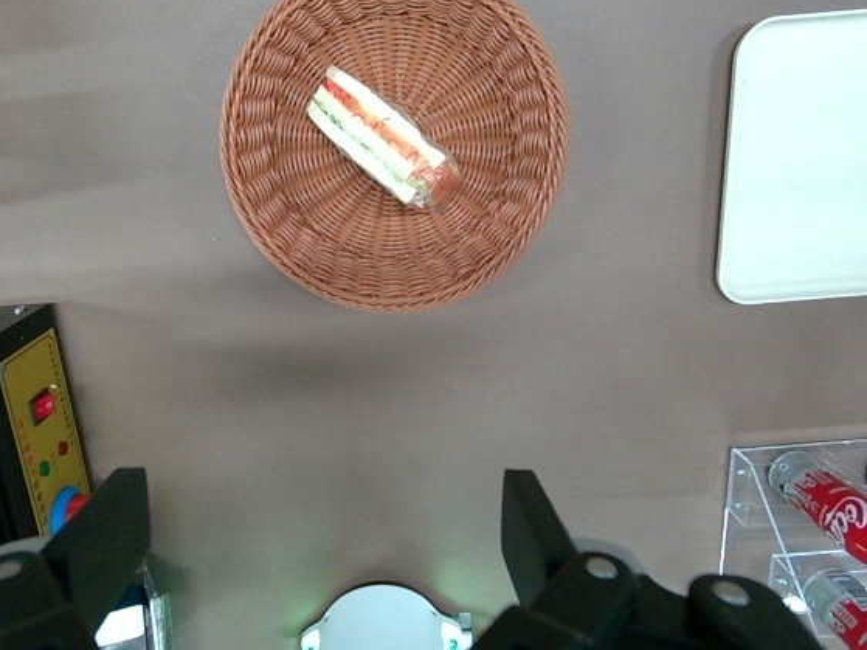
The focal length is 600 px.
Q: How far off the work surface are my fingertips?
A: About 431mm
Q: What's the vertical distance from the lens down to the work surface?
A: About 574mm
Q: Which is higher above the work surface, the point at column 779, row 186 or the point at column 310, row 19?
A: The point at column 310, row 19
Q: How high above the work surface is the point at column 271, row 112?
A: About 17mm
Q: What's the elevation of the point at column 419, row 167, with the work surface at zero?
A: About 127mm
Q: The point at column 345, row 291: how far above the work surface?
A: About 51mm
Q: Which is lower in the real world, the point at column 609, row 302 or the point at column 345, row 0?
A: The point at column 609, row 302
